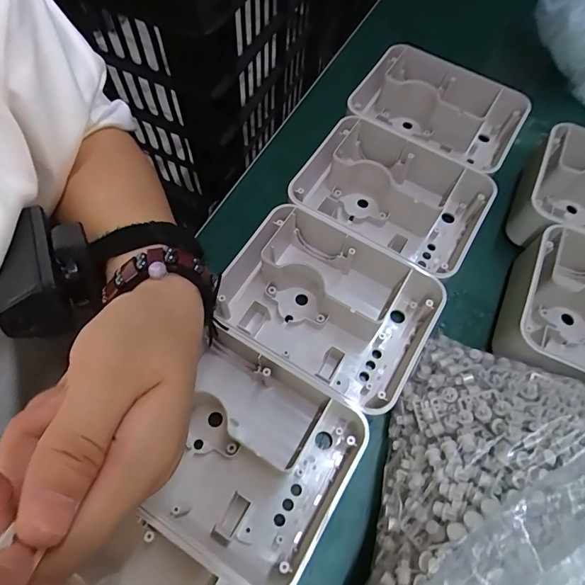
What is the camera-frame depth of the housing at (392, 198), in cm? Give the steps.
Edges: (315, 150), (475, 235)
Actual size across the line of sight ≈ 13.5 cm
Size in the image = √((475 − 315)² + (235 − 150)²) = 181 px
Focal length ≈ 400 px
Depth = focal length × actual size ÷ size in the image = 400 × 13.5 ÷ 181 = 29.8 cm
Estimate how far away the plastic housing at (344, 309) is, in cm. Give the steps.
Edges: (234, 258), (416, 361)
Actual size across the line of sight ≈ 13.8 cm
Size in the image = √((416 − 234)² + (361 − 258)²) = 209 px
Depth = focal length × actual size ÷ size in the image = 400 × 13.8 ÷ 209 = 26.4 cm
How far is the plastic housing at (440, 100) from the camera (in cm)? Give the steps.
Edges: (367, 73), (514, 140)
Actual size across the line of sight ≈ 13.7 cm
Size in the image = √((514 − 367)² + (140 − 73)²) = 162 px
Depth = focal length × actual size ÷ size in the image = 400 × 13.7 ÷ 162 = 33.8 cm
